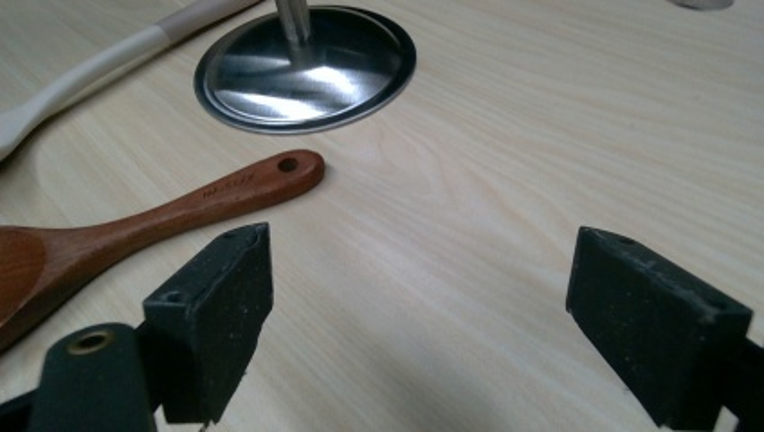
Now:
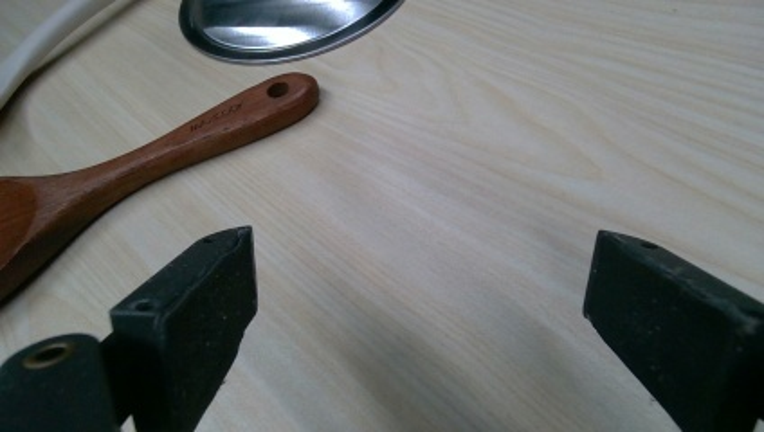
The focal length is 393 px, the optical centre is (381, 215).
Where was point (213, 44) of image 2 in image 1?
[226, 110]
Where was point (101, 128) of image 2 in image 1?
[111, 182]
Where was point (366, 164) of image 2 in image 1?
[365, 241]
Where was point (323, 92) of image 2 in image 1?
[328, 168]
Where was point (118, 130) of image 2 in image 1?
[127, 185]
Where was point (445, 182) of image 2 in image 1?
[436, 264]
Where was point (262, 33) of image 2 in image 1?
[273, 104]
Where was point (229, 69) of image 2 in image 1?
[240, 135]
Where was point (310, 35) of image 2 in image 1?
[318, 111]
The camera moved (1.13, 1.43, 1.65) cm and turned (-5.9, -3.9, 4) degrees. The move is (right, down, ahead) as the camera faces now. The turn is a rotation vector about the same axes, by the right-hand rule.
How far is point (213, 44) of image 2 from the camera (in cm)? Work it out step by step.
Same point in image 1: (226, 110)
Lens distortion: small
Corrected for the turn = (226, 110) rotated by (5.9, 3.9, -4) degrees = (243, 79)
Disparity in y = 79 - 44 = 35 px
Pixels from centre = 79 - 215 = -136 px
Depth = (focal length · move down - pixels from centre · move ahead) / disparity = (393 · 1.43 - (-136) · 1.65) / 35 = (561.99 - (-224.4)) / 35 = 786.39 / 35 = 22.5 cm
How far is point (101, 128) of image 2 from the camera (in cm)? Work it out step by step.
Same point in image 1: (111, 182)
Lens distortion: small
Corrected for the turn = (111, 182) rotated by (5.9, 3.9, -4) degrees = (143, 161)
Disparity in x = 143 - 101 = 42 px
Pixels from centre = 143 - 381 = -238 px
Depth = (focal length · move right - pixels from centre · move ahead) / disparity = (393 · 1.13 - (-238) · 1.65) / 42 = (444.09 - (-392.7)) / 42 = 836.79 / 42 = 19.9 cm
